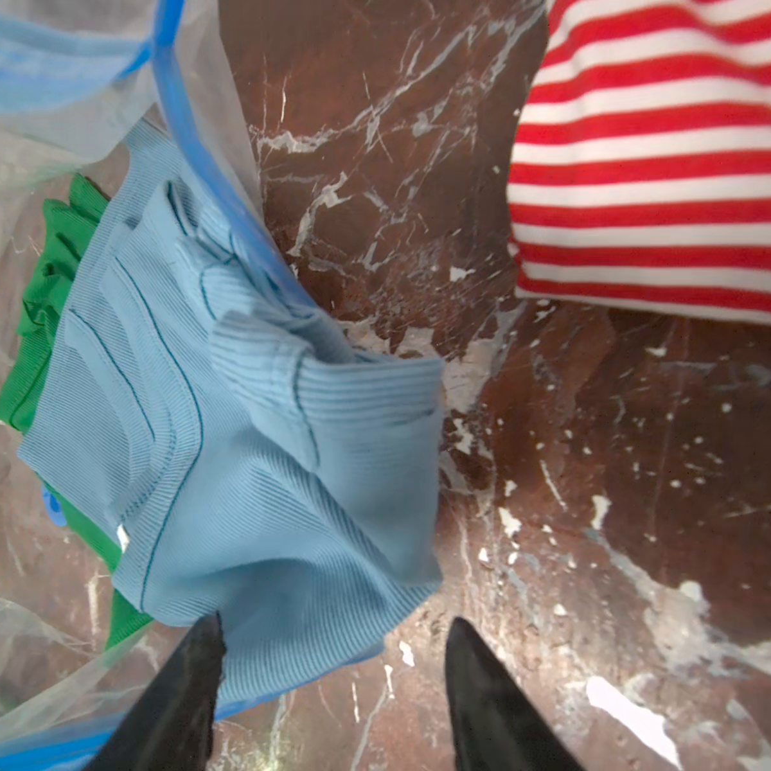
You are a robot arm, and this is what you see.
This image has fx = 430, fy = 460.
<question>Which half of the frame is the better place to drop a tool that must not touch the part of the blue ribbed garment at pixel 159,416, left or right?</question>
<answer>Right.</answer>
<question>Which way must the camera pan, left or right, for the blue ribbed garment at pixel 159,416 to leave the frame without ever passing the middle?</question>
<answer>Right.</answer>
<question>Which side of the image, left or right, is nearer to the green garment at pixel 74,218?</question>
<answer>Left.</answer>
